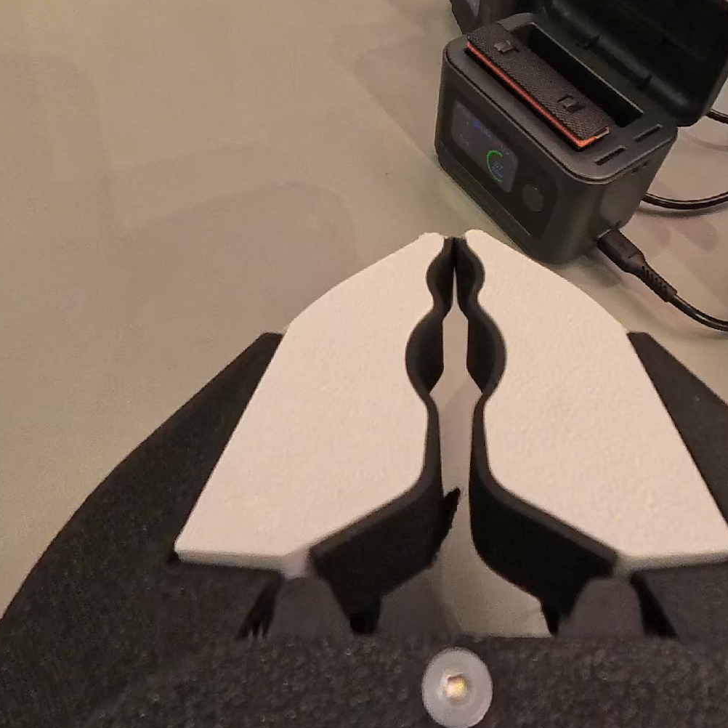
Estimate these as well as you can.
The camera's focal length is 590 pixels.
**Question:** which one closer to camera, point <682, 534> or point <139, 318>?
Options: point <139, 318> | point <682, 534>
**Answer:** point <682, 534>

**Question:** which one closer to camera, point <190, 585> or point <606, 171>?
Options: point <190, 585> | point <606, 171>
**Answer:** point <190, 585>

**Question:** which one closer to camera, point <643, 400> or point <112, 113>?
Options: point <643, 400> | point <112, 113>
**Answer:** point <643, 400>

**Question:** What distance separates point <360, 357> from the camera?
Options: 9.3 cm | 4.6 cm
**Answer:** 9.3 cm

